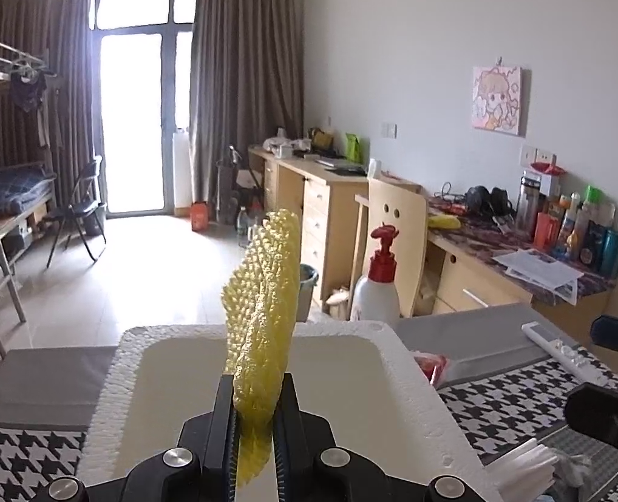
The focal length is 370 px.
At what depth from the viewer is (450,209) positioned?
140.1 cm

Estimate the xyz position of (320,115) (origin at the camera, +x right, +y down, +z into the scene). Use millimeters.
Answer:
(135, -1243, 3276)

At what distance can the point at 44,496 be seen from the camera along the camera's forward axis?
0.050 metres

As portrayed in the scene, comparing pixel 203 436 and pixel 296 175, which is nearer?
pixel 203 436

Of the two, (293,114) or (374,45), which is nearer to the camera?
(374,45)

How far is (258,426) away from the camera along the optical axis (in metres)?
0.096

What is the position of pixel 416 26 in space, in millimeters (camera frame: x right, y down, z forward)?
(671, -1316, 1848)

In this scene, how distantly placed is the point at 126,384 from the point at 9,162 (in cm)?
392.4

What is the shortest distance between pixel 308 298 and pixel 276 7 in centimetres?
308.4

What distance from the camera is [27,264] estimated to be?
7.616 feet

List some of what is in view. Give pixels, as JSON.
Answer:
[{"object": "desk bottles", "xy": [579, 230]}]

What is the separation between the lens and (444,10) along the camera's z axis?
1600 mm

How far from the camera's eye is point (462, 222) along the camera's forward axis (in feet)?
4.178

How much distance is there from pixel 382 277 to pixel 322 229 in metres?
1.638

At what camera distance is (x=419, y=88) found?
1948 millimetres

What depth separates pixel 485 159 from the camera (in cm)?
155.9

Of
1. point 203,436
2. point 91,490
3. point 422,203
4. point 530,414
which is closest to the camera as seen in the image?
point 91,490

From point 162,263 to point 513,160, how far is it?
231.4cm
